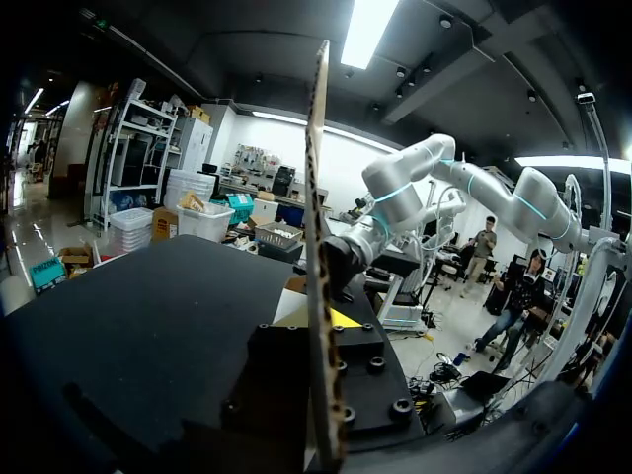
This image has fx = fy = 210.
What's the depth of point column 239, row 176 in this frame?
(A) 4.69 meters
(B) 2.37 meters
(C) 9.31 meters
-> (A)
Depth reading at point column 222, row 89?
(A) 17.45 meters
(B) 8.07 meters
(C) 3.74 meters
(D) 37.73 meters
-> (C)
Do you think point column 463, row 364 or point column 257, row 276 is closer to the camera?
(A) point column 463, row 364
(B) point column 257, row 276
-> (B)
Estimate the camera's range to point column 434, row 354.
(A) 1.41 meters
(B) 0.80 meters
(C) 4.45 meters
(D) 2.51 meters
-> (A)
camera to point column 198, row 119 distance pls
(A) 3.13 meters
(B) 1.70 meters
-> (A)
